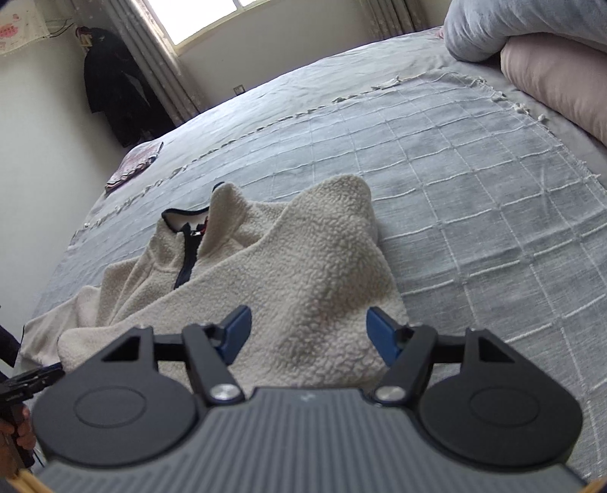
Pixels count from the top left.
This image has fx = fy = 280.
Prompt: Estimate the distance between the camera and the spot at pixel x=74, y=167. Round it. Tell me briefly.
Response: 140 centimetres.

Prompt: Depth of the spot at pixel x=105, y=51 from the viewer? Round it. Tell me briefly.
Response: Roughly 136 centimetres from the viewpoint.

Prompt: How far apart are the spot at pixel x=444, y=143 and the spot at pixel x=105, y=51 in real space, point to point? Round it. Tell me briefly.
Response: Straight line: 245 centimetres.

